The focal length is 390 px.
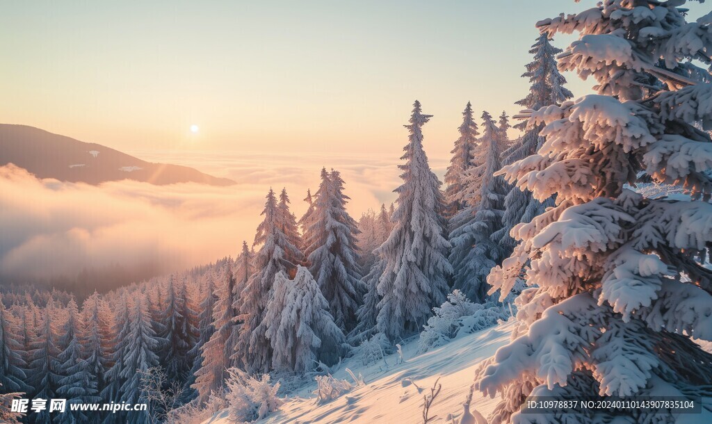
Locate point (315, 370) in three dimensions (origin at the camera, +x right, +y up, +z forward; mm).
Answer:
(-2293, -8955, 21953)

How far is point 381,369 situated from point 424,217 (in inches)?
518

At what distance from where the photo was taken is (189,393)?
142 feet

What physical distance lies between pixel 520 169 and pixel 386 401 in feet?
18.6

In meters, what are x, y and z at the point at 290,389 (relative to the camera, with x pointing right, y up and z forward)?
(-3.43, -9.37, 20.53)

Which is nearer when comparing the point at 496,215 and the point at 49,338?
the point at 496,215

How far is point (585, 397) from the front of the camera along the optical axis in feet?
12.5

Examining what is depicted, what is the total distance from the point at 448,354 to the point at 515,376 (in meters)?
7.80

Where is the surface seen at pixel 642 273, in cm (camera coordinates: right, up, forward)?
(248, -53, 336)

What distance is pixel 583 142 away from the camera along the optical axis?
14.1 ft

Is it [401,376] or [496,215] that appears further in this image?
[496,215]

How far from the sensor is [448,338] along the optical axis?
47.3 ft

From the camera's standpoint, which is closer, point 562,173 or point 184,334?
point 562,173

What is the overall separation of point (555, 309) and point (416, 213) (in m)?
20.6

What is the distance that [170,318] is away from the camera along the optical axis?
4566 cm

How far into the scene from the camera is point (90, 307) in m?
51.5

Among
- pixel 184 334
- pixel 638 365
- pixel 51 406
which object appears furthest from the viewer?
pixel 184 334

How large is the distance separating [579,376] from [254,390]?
36.4ft

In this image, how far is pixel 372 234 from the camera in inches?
2349

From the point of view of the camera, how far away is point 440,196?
93.4 ft

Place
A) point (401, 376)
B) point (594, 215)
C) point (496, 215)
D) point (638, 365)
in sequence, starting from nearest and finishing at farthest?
1. point (638, 365)
2. point (594, 215)
3. point (401, 376)
4. point (496, 215)

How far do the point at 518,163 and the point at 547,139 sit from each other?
17.3 inches

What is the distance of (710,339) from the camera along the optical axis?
311 cm
